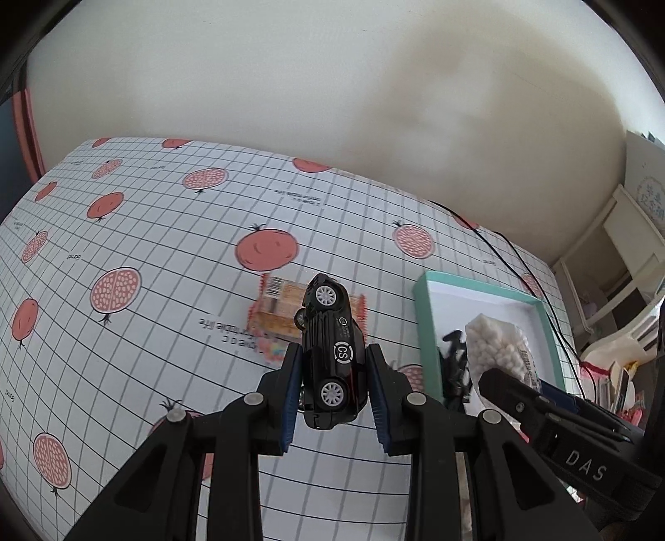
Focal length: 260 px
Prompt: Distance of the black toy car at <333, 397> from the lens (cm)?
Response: 9.7 centimeters

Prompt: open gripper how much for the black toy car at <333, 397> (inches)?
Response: 1.1 inches

